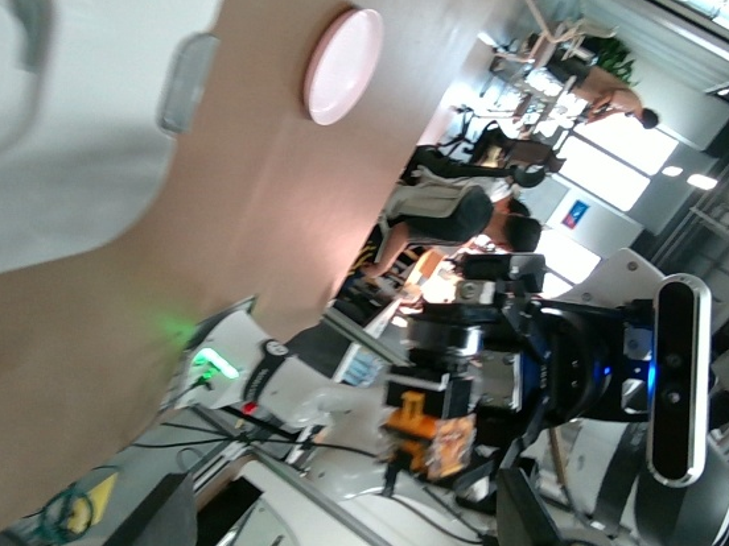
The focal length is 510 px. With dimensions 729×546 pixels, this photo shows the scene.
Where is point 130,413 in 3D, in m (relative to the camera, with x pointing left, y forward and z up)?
(0.400, 0.877, -0.241)

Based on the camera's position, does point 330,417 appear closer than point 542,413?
No

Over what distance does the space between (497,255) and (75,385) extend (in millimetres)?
650

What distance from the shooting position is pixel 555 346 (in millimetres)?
290

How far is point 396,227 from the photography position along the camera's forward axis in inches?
83.69

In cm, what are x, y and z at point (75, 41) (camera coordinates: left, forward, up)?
(13.4, 24.3, 10.7)

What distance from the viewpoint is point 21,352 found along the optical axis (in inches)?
22.43

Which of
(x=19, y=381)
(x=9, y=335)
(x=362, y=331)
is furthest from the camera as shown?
(x=362, y=331)

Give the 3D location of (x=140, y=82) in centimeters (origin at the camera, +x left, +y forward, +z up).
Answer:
(12.3, 28.8, 10.5)

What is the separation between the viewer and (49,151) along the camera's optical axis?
0.872ft

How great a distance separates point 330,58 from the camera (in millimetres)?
747

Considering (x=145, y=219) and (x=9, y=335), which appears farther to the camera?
(x=145, y=219)

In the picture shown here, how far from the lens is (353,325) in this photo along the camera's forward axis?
5.950 ft

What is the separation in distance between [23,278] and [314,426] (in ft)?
1.903

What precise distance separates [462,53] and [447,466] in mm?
1324

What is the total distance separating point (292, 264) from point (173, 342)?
35.7 cm

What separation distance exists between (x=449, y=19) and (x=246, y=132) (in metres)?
0.648

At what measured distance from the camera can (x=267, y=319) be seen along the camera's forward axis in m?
1.230

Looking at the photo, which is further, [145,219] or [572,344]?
[145,219]

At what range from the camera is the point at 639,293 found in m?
0.321

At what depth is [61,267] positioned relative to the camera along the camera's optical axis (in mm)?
545

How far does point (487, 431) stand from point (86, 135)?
265 mm

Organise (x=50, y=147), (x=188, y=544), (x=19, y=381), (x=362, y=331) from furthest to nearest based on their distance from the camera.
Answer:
(x=362, y=331)
(x=19, y=381)
(x=50, y=147)
(x=188, y=544)
